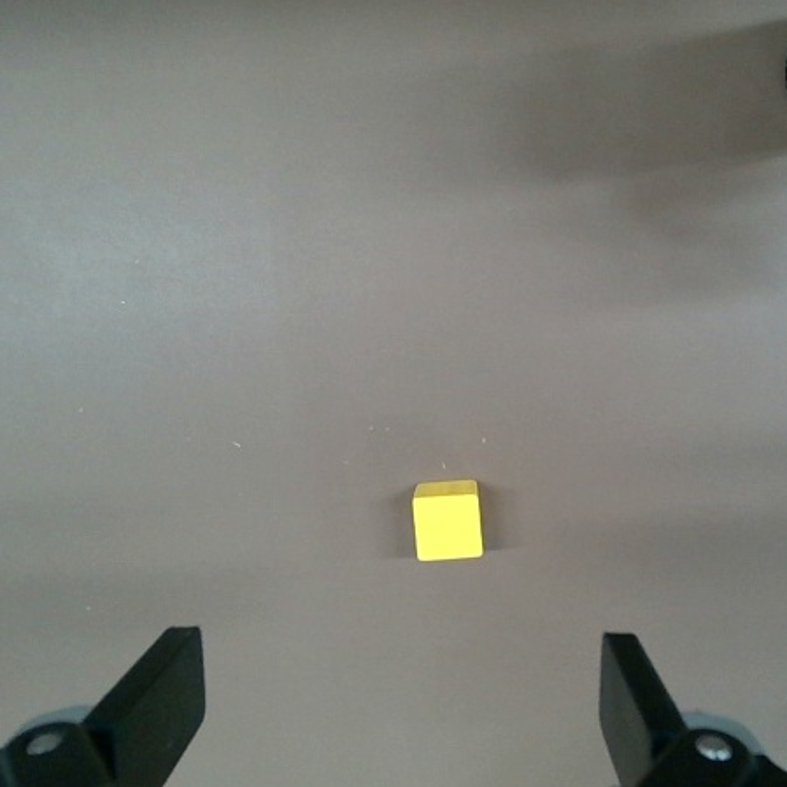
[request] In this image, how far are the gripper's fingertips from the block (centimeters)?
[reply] Roughly 34.1 cm
